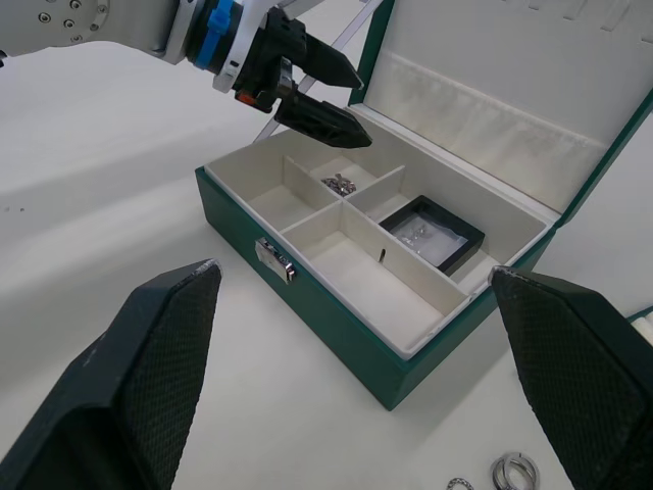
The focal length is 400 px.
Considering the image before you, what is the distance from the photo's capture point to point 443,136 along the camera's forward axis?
349mm

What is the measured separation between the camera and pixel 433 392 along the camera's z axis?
254 mm

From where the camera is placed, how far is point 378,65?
1.224 ft

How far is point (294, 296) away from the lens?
279 mm

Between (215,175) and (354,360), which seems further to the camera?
(215,175)

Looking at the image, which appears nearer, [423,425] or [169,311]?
[169,311]

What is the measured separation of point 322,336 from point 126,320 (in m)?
0.21

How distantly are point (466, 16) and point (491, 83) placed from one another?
0.182 feet

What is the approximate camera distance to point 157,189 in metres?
0.38

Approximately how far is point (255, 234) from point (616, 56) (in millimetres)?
263

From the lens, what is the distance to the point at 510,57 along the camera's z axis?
0.964ft

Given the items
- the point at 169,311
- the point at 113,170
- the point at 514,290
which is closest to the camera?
the point at 169,311

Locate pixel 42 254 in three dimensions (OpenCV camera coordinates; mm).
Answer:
(-231, 8, 322)

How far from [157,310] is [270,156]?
11.88 inches

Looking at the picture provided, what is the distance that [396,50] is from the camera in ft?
1.17

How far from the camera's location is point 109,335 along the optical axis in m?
0.07

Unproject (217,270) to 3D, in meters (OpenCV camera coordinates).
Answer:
(-0.028, 0.006, 0.102)

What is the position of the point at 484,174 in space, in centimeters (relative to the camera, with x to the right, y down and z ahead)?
(13.0, -5.8, 32.6)

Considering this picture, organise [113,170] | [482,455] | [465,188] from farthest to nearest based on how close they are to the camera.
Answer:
[113,170], [465,188], [482,455]

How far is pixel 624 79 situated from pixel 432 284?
0.18m

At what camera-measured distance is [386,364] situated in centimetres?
22.2

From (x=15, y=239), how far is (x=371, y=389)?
31.6 centimetres
